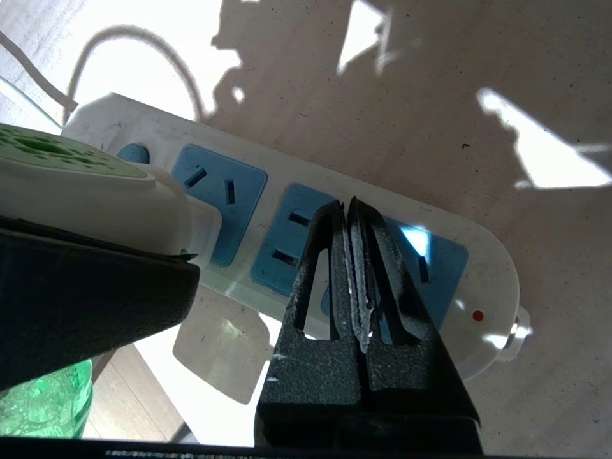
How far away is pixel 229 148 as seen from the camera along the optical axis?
0.156 m

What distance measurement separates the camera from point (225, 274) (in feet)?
0.471

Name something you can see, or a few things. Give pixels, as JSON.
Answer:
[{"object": "strip", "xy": [473, 280]}]

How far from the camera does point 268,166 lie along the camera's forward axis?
0.495ft

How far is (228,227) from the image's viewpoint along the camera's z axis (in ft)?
0.489

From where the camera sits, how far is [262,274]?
14.0 centimetres

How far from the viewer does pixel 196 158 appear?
0.514 ft

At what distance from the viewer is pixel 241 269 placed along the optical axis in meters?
0.143
